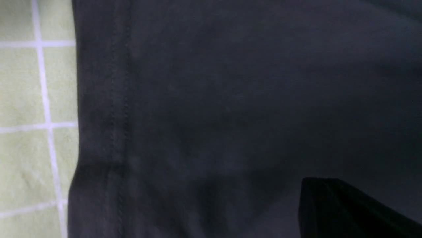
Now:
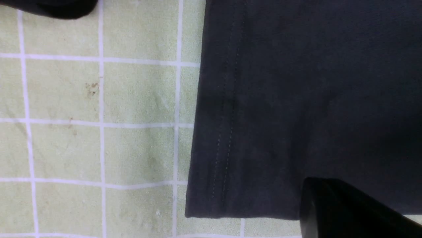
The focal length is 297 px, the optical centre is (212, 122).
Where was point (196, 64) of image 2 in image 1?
[73, 123]
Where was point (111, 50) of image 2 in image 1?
out of view
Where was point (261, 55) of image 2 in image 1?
[154, 103]
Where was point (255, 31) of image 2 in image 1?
[142, 76]
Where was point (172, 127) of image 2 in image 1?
[54, 205]
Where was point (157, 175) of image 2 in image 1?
out of view
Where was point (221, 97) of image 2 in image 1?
[109, 161]
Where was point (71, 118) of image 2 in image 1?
out of view
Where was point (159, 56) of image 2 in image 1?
[21, 119]
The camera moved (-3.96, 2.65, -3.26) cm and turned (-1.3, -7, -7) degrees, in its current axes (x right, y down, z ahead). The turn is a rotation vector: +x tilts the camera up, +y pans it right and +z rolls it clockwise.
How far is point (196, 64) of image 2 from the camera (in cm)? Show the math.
In image 1: (73, 123)
Lens distortion: small
Corrected for the turn = (73, 123) rotated by (1.3, 7, 7) degrees = (116, 102)
Shift in x = 116 - 196 = -80 px
Pixels from centre = 116 - 212 = -96 px
Depth = (focal length * move right - pixels from centre * move ahead) / shift = (297 * (-3.96) - (-96) * (-3.26)) / (-80) = (-1176.12 - 312.96) / (-80) = -1489.08 / (-80) = 18.6 cm
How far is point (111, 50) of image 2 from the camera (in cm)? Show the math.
In image 1: out of view, so can't triangulate
Estimated depth ~ 18.2 cm
